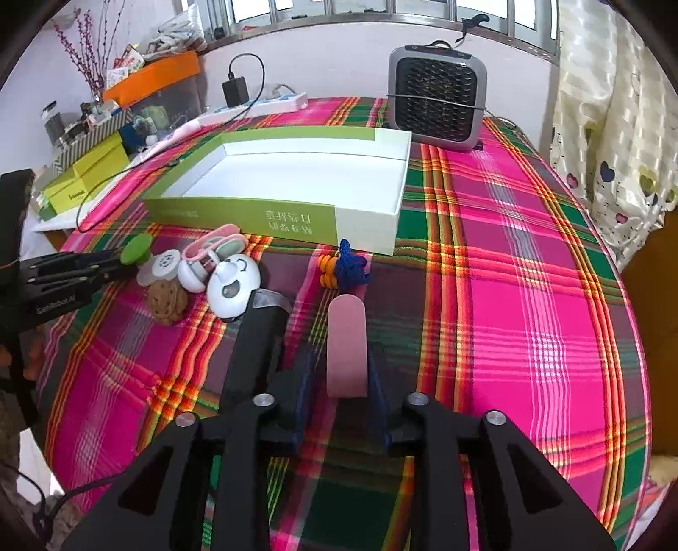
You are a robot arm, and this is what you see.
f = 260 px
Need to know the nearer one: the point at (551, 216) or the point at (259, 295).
The point at (259, 295)
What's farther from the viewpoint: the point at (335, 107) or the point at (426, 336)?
The point at (335, 107)
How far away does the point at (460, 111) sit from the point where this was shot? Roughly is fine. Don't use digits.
Twenty-two centimetres
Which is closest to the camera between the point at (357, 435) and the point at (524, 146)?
The point at (357, 435)
